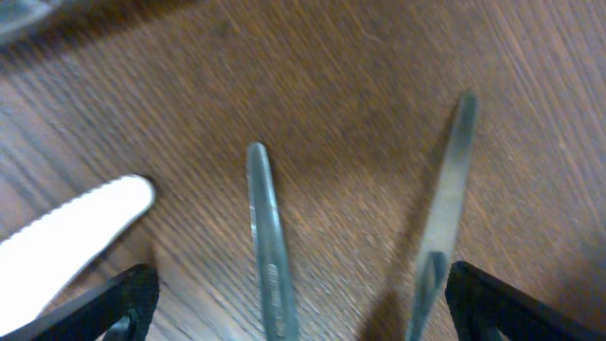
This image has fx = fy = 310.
Are my fingertips within 0.01 m of the thin dark straight utensil located at (280, 327)?
Options: Yes | No
No
